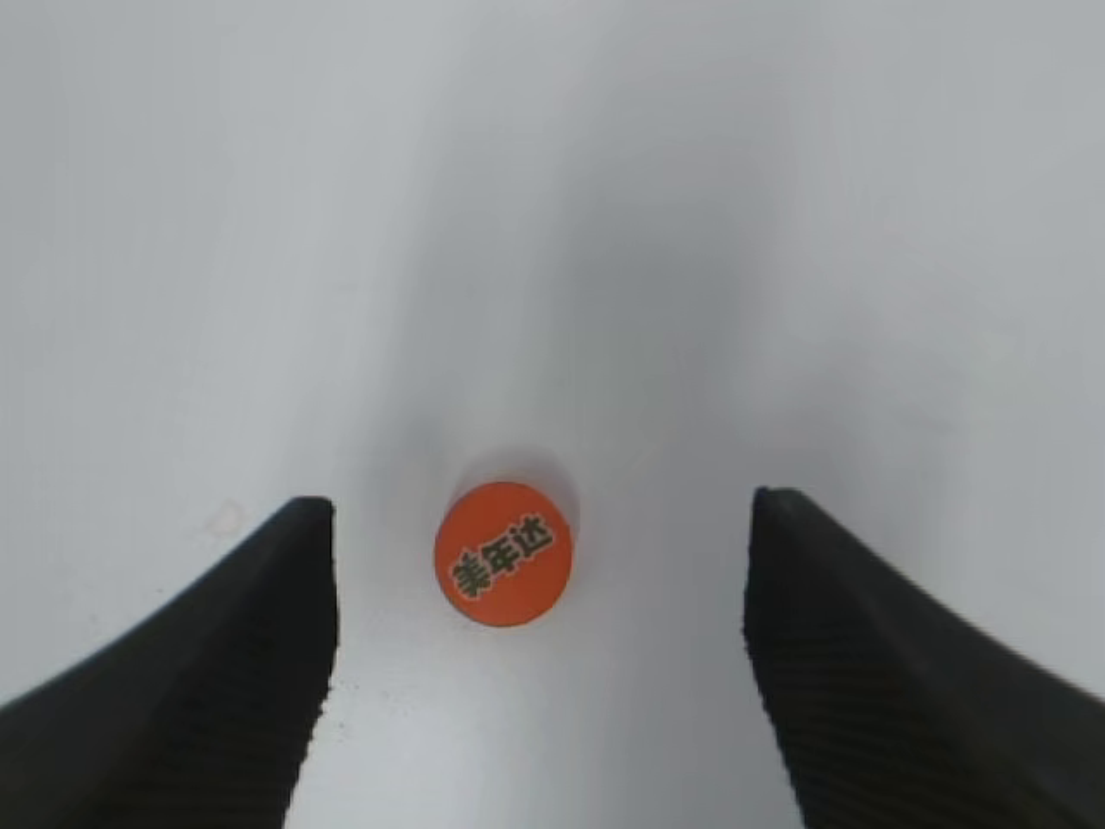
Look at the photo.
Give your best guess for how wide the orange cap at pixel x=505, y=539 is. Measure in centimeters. 2.7 centimetres
